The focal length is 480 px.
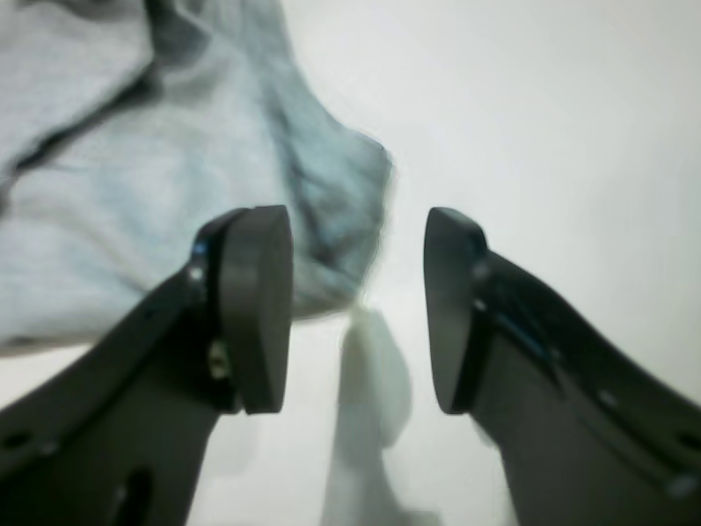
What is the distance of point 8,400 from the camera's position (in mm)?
195

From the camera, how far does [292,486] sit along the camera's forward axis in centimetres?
16.5

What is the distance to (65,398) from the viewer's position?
2.50 inches

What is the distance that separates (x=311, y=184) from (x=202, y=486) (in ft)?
0.380

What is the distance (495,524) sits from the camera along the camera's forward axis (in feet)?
0.489

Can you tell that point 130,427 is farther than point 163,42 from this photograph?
No

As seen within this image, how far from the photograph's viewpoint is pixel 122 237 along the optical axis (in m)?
0.202

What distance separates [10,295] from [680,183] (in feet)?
0.852

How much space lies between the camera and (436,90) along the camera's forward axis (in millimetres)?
184

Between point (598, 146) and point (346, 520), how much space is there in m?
0.155

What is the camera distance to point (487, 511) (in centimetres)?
15.0

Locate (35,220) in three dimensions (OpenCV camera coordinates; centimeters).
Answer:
(-13.2, -1.8, 21.2)

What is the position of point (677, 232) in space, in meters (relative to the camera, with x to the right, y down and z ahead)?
(0.110, -0.010, 0.155)

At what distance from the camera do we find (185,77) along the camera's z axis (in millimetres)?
212

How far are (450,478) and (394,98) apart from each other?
0.138 meters

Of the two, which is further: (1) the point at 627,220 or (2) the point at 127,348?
(1) the point at 627,220

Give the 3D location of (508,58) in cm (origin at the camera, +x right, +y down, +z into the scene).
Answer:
(6.0, -7.8, 18.0)

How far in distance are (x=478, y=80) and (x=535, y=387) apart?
0.145 meters

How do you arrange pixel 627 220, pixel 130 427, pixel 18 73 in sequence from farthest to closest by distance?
pixel 18 73, pixel 627 220, pixel 130 427

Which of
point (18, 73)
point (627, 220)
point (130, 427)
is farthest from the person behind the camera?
point (18, 73)

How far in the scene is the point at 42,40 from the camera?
0.751 feet

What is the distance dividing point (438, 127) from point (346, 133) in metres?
0.035
